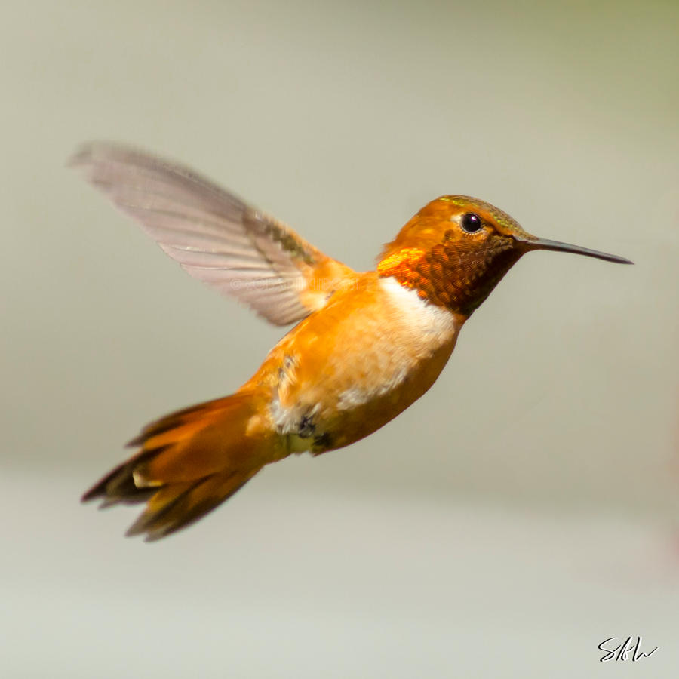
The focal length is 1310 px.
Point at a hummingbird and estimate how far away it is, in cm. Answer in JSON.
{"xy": [326, 342], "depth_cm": 17.9}
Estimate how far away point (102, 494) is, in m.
0.167
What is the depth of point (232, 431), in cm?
17.9
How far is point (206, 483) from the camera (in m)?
0.180
